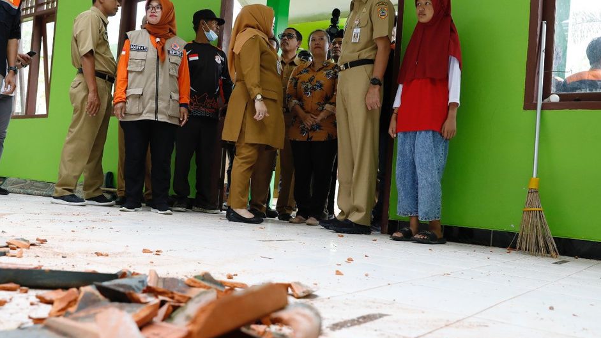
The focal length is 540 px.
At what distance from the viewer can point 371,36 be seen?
3.29 m

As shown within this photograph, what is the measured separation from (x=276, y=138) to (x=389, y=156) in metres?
0.75

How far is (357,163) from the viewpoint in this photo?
3273 mm

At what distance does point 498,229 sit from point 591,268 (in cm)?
72

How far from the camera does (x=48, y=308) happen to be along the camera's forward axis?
3.07ft

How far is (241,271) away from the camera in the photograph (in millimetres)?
1507

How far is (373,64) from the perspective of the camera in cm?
329

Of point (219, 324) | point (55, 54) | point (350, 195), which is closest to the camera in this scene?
point (219, 324)

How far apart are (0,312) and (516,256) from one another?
235 cm

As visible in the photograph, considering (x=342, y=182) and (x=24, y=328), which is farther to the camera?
(x=342, y=182)

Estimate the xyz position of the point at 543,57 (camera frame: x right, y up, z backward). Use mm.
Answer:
(1339, 619, -3039)

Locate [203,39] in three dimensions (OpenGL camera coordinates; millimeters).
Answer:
(-773, 1028, -4202)

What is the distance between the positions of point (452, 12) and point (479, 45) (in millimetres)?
279

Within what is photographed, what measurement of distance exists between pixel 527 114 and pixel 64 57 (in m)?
4.68

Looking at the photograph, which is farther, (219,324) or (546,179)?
(546,179)

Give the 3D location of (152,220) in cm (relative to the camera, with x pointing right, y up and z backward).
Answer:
(-82, -29, -295)

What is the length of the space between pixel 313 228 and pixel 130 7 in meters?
3.22

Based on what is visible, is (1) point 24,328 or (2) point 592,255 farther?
(2) point 592,255

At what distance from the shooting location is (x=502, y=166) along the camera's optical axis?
3128 mm

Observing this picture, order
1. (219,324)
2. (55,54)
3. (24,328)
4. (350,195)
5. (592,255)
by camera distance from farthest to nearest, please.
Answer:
(55,54) → (350,195) → (592,255) → (24,328) → (219,324)

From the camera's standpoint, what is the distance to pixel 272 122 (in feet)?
11.7

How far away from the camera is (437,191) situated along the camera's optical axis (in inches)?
119

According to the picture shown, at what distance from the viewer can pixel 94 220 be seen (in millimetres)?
2687
